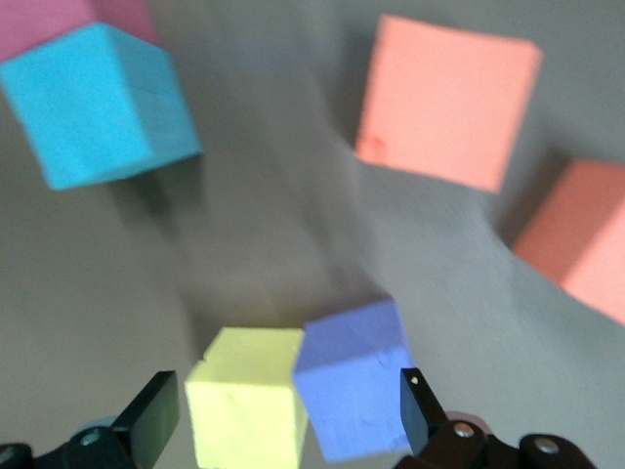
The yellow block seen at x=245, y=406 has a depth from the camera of 0.202 m.
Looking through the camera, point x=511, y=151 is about 0.215 m away.
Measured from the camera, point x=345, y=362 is 0.192 m away.
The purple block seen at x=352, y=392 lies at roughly 0.196 m from the camera.
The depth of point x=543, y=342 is 0.240 m.
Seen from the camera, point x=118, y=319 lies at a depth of 0.269 m.
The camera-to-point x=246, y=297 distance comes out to 0.254 m.
